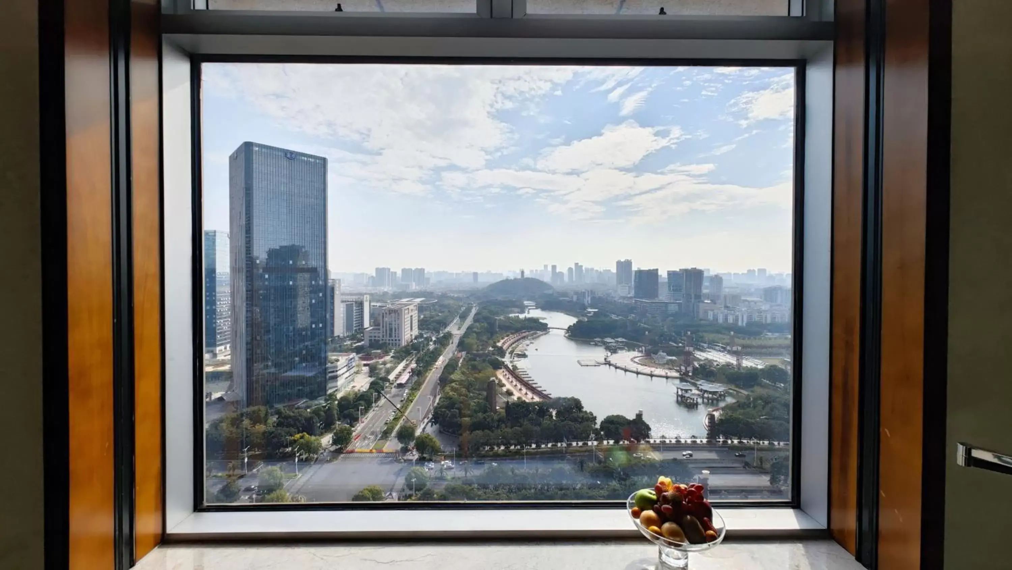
dist the black window frame located at (456,507) to the window frame located at (492,44) = 4 feet
the black window frame located at (456,507) long side = 6 feet
camera depth of the black window frame located at (456,507) = 4 feet
width of the window frame located at (492,44) = 6 feet
the glass pane located at (497,282) measured width = 5 feet
